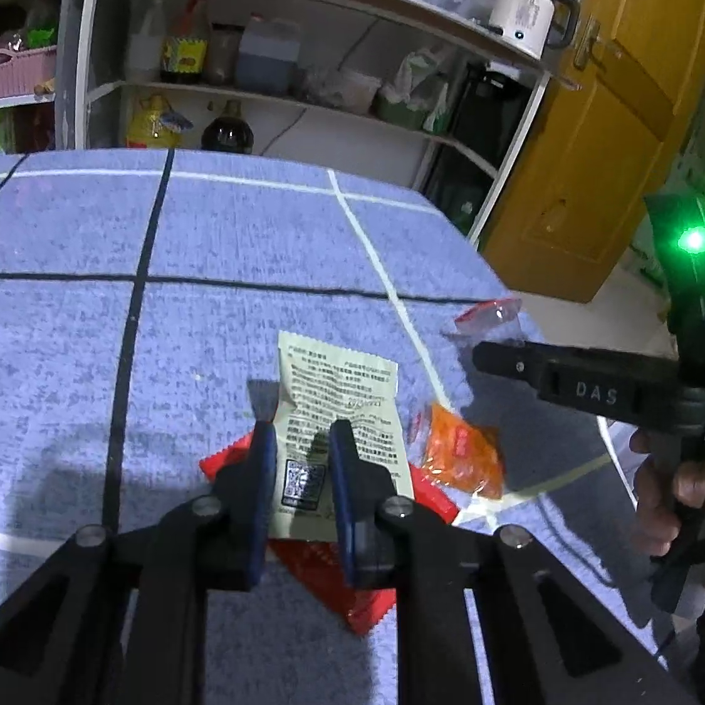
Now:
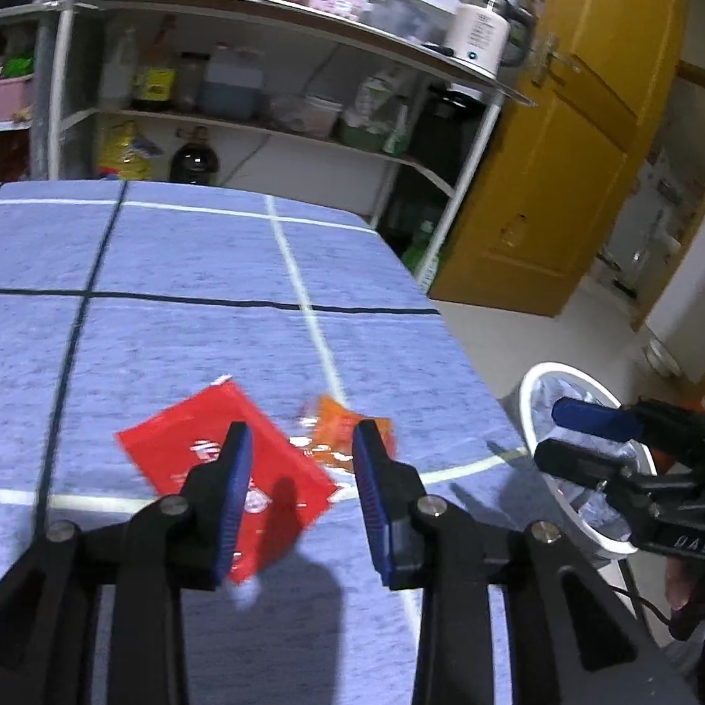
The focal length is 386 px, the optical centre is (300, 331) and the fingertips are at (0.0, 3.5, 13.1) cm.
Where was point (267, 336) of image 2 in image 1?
[360, 331]
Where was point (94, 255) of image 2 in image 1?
[143, 232]
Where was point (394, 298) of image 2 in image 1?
[477, 287]
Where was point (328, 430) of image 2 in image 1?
[443, 444]
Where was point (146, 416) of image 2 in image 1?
[234, 436]
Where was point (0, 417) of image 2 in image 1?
[40, 442]
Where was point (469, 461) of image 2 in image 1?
[566, 471]
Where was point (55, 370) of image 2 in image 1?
[107, 377]
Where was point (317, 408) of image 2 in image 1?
[429, 418]
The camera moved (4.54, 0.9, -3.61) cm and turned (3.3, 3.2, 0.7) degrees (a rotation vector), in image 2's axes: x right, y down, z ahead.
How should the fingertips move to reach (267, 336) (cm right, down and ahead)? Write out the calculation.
Same point in image 1: (360, 331)
Lens distortion: small
With the camera's turn undone = (360, 331) rotated by (-3.3, -3.2, -0.7) degrees = (338, 353)
Parallax in x = 338 - 267 = 71 px
Pixels from centre = 338 - 300 = 38 px
Depth = (focal length · move right - pixels from centre · move ahead) / parallax = (386 · 4.54 - 38 · (-3.61)) / 71 = (1752.44 - (-137.18)) / 71 = 1889.62 / 71 = 26.6 cm
Right of the camera = (x - centre x) · depth / focal length = (267 - 300) · 26.6 / 386 = -2.3 cm
Down from the camera = (y - centre y) · depth / focal length = (336 - 331) · 26.6 / 386 = 0.3 cm
Offset = (right, down, depth) - fingertips = (-2.3, 0.3, 26.6) - (0.0, 3.5, 13.1) = (-2.3, -3.2, 13.5) cm
Between the fingers? no
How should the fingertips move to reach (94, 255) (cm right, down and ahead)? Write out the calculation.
Same point in image 1: (143, 232)
Lens distortion: too large to triangulate
Depth by eye ≈ 28.0 cm
Right of the camera ≈ -16.9 cm
Down from the camera ≈ -6.2 cm
Offset = (right, down, depth) - fingertips = (-16.9, -6.2, 28.0) - (0.0, 3.5, 13.1) = (-16.9, -9.7, 14.9) cm
Between the fingers? no
